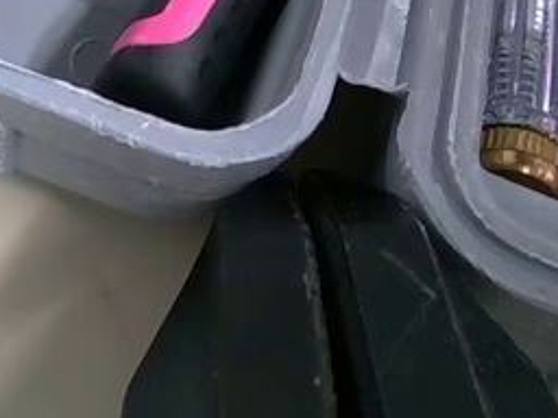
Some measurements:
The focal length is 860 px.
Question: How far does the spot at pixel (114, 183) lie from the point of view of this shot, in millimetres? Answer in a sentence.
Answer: The image puts the spot at pixel (114, 183) at a depth of 84 millimetres.

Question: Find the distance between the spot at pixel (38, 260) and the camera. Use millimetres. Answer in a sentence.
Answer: The estimated depth of the spot at pixel (38, 260) from the camera is 89 millimetres.

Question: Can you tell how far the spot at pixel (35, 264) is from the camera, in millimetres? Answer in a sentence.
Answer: The distance between the lens and the spot at pixel (35, 264) is 89 millimetres.

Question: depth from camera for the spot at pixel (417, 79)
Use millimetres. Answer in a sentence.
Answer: Relative to the camera, the spot at pixel (417, 79) sits at a depth of 90 millimetres.

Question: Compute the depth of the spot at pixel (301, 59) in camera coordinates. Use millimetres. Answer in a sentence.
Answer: The distance from the camera to the spot at pixel (301, 59) comes out to 83 millimetres.

